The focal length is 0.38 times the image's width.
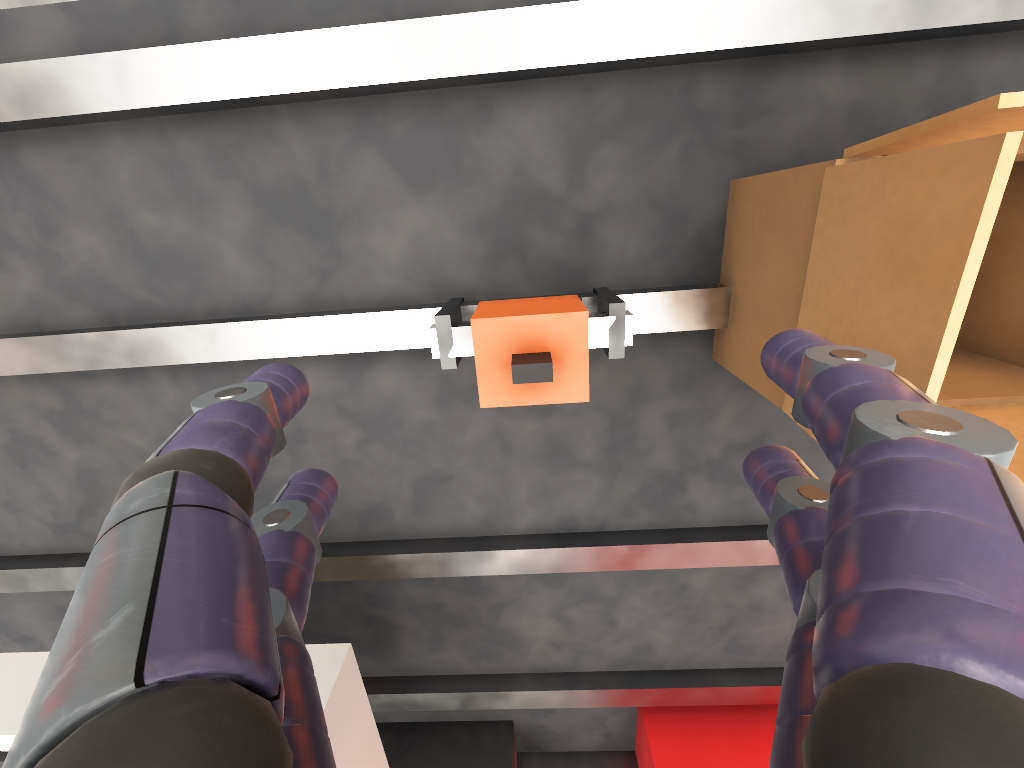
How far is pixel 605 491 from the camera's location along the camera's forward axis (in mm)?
384

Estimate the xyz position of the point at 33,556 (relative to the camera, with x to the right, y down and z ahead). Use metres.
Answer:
(-0.496, 0.179, 0.430)

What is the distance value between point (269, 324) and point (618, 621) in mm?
442

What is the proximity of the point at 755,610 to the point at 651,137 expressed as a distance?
0.460 m

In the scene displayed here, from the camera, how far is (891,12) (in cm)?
23.7

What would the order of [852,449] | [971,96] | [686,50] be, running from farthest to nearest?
[971,96]
[686,50]
[852,449]

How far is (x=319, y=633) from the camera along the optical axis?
1.522ft

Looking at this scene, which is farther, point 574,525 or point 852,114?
point 574,525

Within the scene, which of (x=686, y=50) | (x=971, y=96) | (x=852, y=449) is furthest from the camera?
(x=971, y=96)

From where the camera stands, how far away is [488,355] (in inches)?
8.61

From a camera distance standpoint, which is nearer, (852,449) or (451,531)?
(852,449)

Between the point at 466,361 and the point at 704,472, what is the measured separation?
9.26 inches

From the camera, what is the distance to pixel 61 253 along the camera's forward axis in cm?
31.9

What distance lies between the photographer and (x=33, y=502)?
1.337ft

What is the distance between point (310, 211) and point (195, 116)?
9.1cm

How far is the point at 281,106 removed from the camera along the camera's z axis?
0.279 meters

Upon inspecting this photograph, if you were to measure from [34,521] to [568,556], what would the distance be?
53.4 cm

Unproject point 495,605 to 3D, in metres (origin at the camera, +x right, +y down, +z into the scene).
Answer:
(-0.018, 0.236, 0.441)

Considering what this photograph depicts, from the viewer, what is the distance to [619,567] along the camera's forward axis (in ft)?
1.284

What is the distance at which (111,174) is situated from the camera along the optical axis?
29.7 cm

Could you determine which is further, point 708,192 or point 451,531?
point 451,531

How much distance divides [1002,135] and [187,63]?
0.385 m

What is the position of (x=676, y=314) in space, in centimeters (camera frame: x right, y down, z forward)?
(12.0, -5.1, 30.3)
